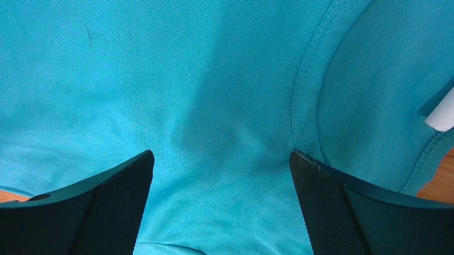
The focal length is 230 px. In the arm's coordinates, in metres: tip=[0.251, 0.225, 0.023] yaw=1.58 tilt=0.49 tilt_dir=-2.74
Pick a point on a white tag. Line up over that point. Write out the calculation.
White tag: at (442, 112)
Spot straight below the gripper: (226, 146)
Gap right in the picture ≈ 0.117 m
Gap up in the picture ≈ 0.034 m
Picture right, in the arm's axes = (cos(yaw), sin(yaw)) = (cos(1.58), sin(1.58)) = (-0.009, 1.000)
Picture up, in the arm's axes = (-sin(yaw), cos(yaw)) = (-1.000, -0.009)
Move = gap right × picture right + gap up × picture up = 0.117 × (-0.009, 1.000) + 0.034 × (-1.000, -0.009) = (-0.035, 0.117) m
Target = tip + move = (0.251, 0.225) + (-0.035, 0.117) = (0.216, 0.342) m
Length of the move = √((-0.035)² + 0.117²) = 0.122 m
Lined up before the move (within 0.02 m)? 0.122 ≥ 0.02, so no
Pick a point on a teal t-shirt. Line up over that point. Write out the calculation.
Teal t-shirt: at (186, 80)
Spot straight below the gripper: (226, 146)
Gap right in the picture ≈ -0.024 m
Gap up in the picture ≈ 0.045 m
Picture right, in the arm's axes = (cos(yaw), sin(yaw)) = (cos(1.58), sin(1.58)) = (-0.009, 1.000)
Picture up, in the arm's axes = (-sin(yaw), cos(yaw)) = (-1.000, -0.009)
Move = gap right × picture right + gap up × picture up = -0.024 × (-0.009, 1.000) + 0.045 × (-1.000, -0.009) = (-0.045, -0.024) m
Target = tip + move = (0.251, 0.225) + (-0.045, -0.024) = (0.206, 0.201) m
Length of the move = √((-0.045)² + (-0.024)²) = 0.051 m
Lined up before the move (within 0.02 m)? 0.051 ≥ 0.02, so no
